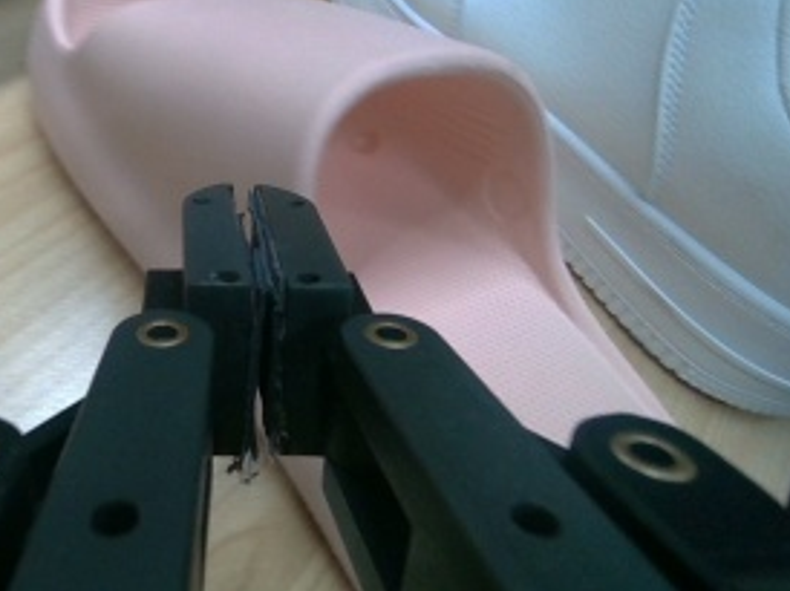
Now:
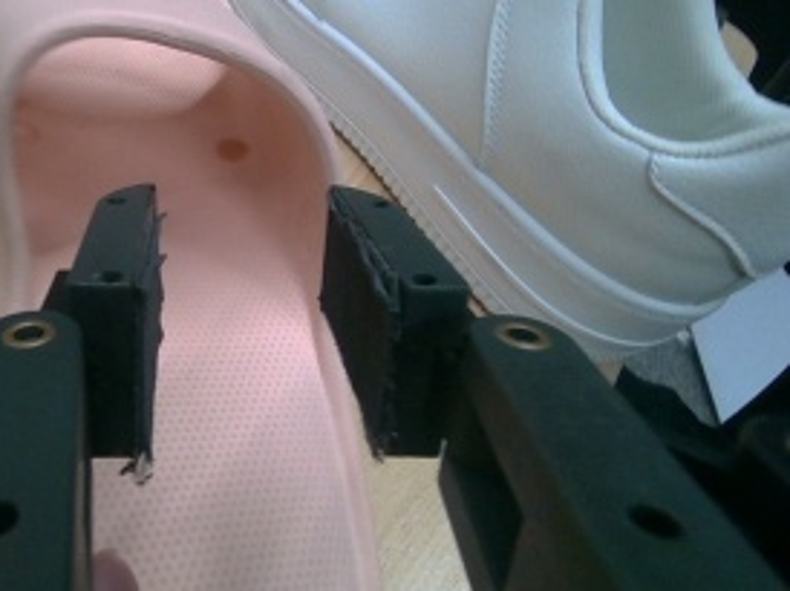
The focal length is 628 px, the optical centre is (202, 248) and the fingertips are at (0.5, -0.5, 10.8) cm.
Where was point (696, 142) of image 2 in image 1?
out of view
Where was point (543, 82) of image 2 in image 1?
[733, 106]
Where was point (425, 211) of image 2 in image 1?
[574, 245]
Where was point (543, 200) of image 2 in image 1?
[729, 235]
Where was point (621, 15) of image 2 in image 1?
out of view
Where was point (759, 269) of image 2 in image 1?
out of view
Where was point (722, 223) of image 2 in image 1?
out of view
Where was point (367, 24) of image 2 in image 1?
[510, 47]
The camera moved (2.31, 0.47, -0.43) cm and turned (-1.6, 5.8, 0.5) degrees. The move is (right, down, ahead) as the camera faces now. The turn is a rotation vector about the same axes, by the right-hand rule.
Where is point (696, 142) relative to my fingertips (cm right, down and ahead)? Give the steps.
Same point in image 1: out of view, so can't triangulate
Depth by eye ≈ 16.0 cm
Right of the camera = (x - centre x) * depth / focal length = (696 - 202) * 16.0 / 628 = 12.6 cm
Down from the camera = (y - centre y) * depth / focal length = (142 - 248) * 16.0 / 628 = -2.7 cm
Offset = (right, down, depth) - fingertips = (12.6, -2.7, 16.0) - (0.5, -0.5, 10.8) = (12.1, -2.2, 5.2) cm
Between the fingers? no
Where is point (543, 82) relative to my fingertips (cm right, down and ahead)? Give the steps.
Same point in image 1: (733, 106)
Lens distortion: small
Without the rotation = (733, 106) rotated by (1.6, -5.8, -0.5) degrees = (634, 95)
Disparity in x = 634 - 543 = 91 px
Pixels from centre = 634 - 202 = 432 px
Depth = (focal length * move right - pixels from centre * move ahead) / disparity = (628 * 2.31 - 432 * (-0.43)) / 91 = (1450.68 - (-185.76)) / 91 = 1636.44 / 91 = 18.0 cm
Right of the camera = (x - centre x) * depth / focal length = (543 - 202) * 18.0 / 628 = 9.8 cm
Down from the camera = (y - centre y) * depth / focal length = (82 - 248) * 18.0 / 628 = -4.8 cm
Offset = (right, down, depth) - fingertips = (9.8, -4.8, 18.0) - (0.5, -0.5, 10.8) = (9.3, -4.3, 7.2) cm
Between the fingers? no
